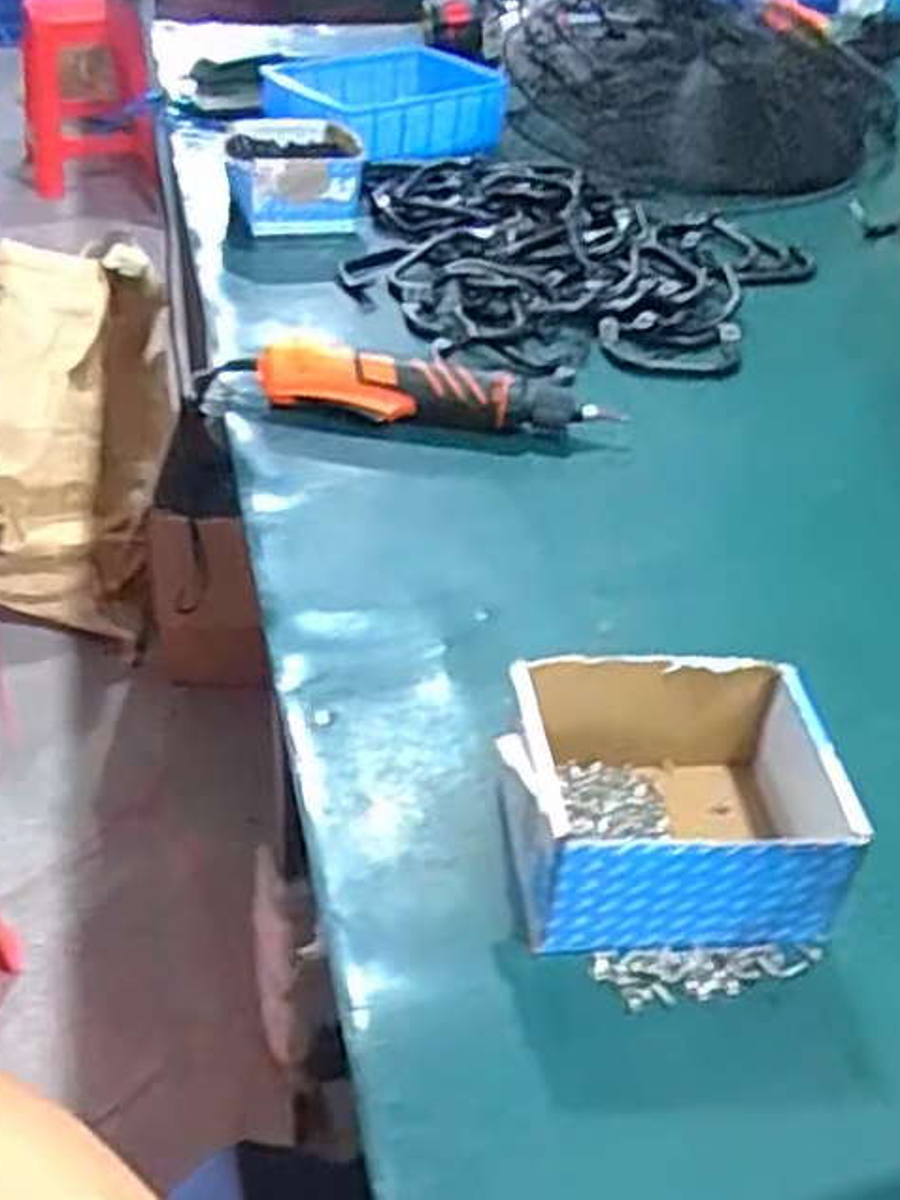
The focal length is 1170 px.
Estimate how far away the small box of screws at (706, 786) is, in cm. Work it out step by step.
Edge pixels: (502, 822), (872, 824)
True span ≈ 16.6 cm
Span in the image = √((872 − 502)² + (824 − 822)²) = 370 px
Depth = focal length × true span / span in the image = 1170 × 16.6 / 370 = 52.5 cm
